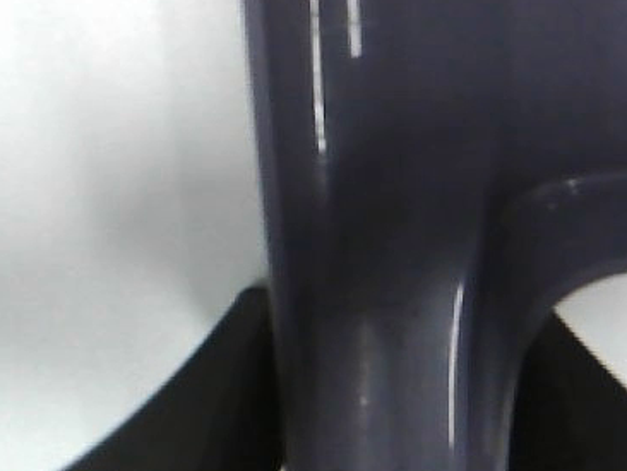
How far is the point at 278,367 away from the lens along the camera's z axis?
11.3 centimetres

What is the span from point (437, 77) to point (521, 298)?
0.032 metres

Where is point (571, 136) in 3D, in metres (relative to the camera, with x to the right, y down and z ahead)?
(0.036, -0.014, 0.115)

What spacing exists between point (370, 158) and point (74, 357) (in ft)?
0.158

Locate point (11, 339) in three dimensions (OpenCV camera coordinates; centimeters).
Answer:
(-4.0, 1.3, 12.0)

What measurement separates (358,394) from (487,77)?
1.94 inches

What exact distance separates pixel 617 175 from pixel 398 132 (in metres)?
0.032

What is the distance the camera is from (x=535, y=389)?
0.317 feet

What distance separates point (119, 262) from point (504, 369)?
0.170 feet

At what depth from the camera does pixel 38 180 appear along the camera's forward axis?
109 mm

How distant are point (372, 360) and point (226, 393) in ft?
0.122

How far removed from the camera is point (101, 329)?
12.0cm

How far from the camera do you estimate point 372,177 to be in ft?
0.390

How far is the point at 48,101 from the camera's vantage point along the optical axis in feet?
0.341

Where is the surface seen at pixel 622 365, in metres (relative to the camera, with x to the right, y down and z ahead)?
(0.045, 0.019, 0.124)

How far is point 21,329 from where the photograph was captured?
0.392 feet

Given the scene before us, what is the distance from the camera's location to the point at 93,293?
0.117 m

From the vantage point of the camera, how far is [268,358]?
106 mm
